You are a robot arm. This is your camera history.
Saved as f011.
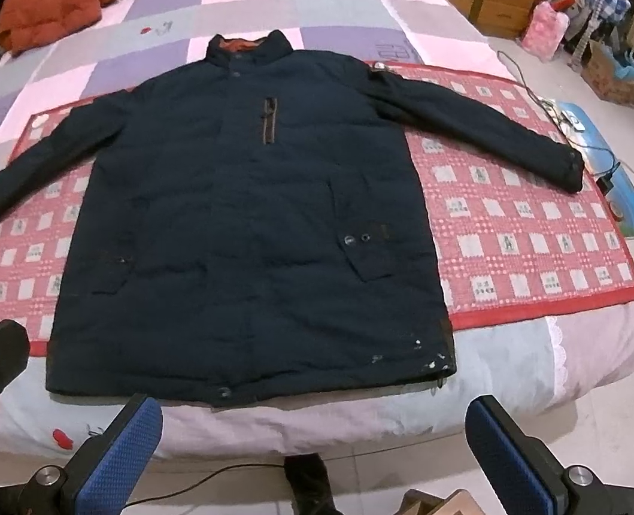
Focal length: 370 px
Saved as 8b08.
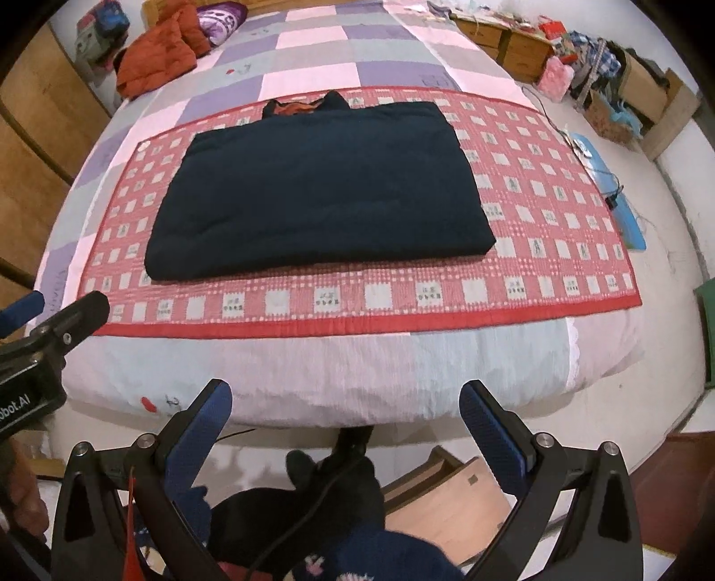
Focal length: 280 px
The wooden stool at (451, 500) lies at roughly 0.480 metres from the camera.
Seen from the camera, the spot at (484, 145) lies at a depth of 0.536 metres.
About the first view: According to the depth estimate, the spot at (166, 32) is 0.987 metres from the camera.
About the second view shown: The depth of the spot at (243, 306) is 0.443 metres.
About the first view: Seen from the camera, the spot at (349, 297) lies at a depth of 0.526 metres.
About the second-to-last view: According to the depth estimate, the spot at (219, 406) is 0.458 metres from the camera.
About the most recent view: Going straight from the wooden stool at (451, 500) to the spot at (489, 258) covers 0.534 metres.
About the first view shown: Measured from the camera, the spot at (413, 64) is 0.884 metres away.
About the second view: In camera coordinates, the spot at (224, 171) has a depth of 0.468 metres.
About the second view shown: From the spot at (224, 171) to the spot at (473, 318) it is 0.542 metres.
